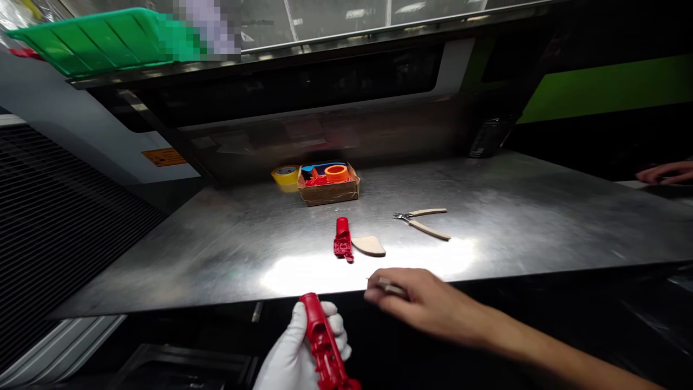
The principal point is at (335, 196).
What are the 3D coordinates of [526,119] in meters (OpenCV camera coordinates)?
(0.595, -0.318, 0.538)

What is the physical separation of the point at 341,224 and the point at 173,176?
73.2cm

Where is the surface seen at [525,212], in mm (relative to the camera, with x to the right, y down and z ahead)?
(401, 47, 365)

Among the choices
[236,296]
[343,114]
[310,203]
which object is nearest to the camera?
[236,296]

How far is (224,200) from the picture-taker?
0.577 m

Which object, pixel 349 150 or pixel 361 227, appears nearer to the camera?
pixel 361 227

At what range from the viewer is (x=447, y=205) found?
0.414 metres

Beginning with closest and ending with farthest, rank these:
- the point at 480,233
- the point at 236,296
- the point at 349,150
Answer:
the point at 236,296, the point at 480,233, the point at 349,150

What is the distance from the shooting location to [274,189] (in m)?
0.615

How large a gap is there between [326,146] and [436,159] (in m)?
0.427

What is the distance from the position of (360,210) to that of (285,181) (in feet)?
1.073

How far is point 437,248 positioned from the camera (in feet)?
1.033

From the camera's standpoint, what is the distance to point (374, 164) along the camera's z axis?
2.150ft

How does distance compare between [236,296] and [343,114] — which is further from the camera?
[343,114]

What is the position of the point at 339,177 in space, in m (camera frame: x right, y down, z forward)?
(0.009, -0.079, 0.544)

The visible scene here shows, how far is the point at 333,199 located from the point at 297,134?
334 mm

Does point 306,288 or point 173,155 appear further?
point 173,155

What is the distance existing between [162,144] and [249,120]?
0.344 metres

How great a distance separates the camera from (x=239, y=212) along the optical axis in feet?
1.632

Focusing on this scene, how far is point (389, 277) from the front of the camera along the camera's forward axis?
21.1cm

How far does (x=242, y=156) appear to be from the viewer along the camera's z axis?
2.060 feet

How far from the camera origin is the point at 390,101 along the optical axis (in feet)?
1.771

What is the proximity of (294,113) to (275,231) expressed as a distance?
47.5cm
